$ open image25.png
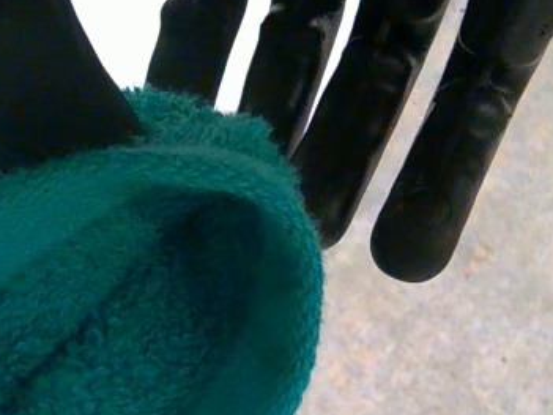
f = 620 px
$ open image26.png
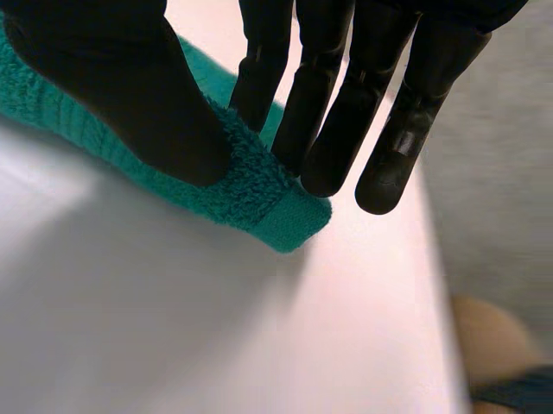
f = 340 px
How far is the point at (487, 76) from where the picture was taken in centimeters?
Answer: The range from the camera to the point at (487, 76) is 54.5 centimetres.
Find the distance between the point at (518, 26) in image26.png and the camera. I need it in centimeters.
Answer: The photo places the point at (518, 26) in image26.png at a depth of 49.8 centimetres.
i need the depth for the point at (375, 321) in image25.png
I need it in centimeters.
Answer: The camera is separated from the point at (375, 321) in image25.png by 91.8 centimetres.
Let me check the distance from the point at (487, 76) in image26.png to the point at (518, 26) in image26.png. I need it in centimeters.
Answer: Straight-line distance, the point at (487, 76) in image26.png to the point at (518, 26) in image26.png: 7.4 centimetres.
